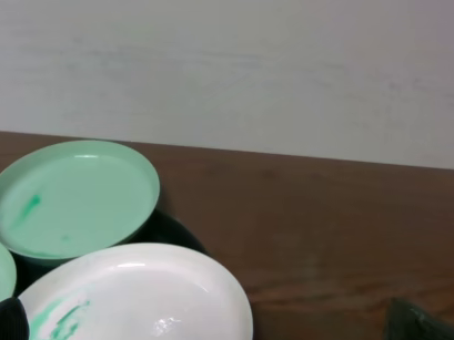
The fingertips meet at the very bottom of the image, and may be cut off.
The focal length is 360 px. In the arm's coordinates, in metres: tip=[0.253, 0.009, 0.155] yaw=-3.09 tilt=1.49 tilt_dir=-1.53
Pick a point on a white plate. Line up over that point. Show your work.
White plate: pixel (141, 316)
Where the gripper would land: below the image
Error right in the image ≈ -0.040 m
Error up in the image ≈ 0.138 m
Image right, in the arm's axes = (cos(yaw), sin(yaw)) = (cos(-3.09), sin(-3.09)) = (-0.999, -0.052)
Image up, in the arm's axes = (-sin(yaw), cos(yaw)) = (0.052, -0.999)
Move = error right * image right + error up * image up = -0.040 * (-0.999, -0.052) + 0.138 * (0.052, -0.999) = (0.047, -0.136) m
New position = tip + move = (0.253, 0.009) + (0.047, -0.136) = (0.300, -0.127) m
Distance to move = sqrt(0.047^2 + (-0.136)^2) = 0.144 m
Lined up already (within 0.02 m)? 0.144 >= 0.02, so no
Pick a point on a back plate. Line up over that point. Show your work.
Back plate: pixel (73, 199)
Where the gripper would land: below the image
Error right in the image ≈ -0.136 m
Error up in the image ≈ 0.284 m
Image right, in the arm's axes = (cos(yaw), sin(yaw)) = (cos(-3.09), sin(-3.09)) = (-0.999, -0.052)
Image up, in the arm's axes = (-sin(yaw), cos(yaw)) = (0.052, -0.999)
Move = error right * image right + error up * image up = -0.136 * (-0.999, -0.052) + 0.284 * (0.052, -0.999) = (0.151, -0.277) m
New position = tip + move = (0.253, 0.009) + (0.151, -0.277) = (0.404, -0.268) m
Distance to move = sqrt(0.151^2 + (-0.277)^2) = 0.315 m
Lined up already (within 0.02 m)? 0.315 >= 0.02, so no
